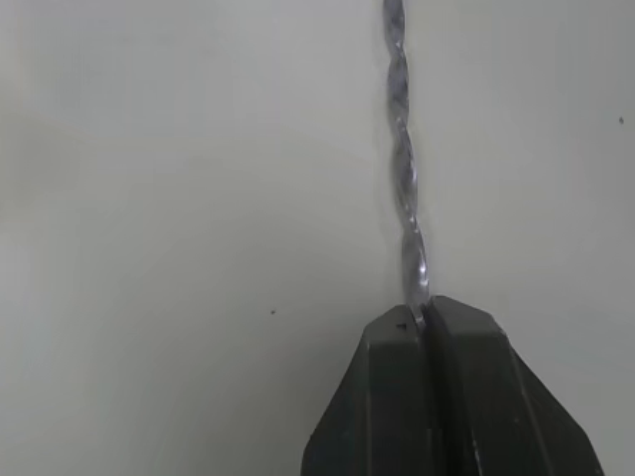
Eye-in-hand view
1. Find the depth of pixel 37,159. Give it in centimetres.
I'd say 12.6 cm.
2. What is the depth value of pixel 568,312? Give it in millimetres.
Pixel 568,312 sits about 95 mm away.
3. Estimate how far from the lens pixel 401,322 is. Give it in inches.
Estimated at 3.3 in.
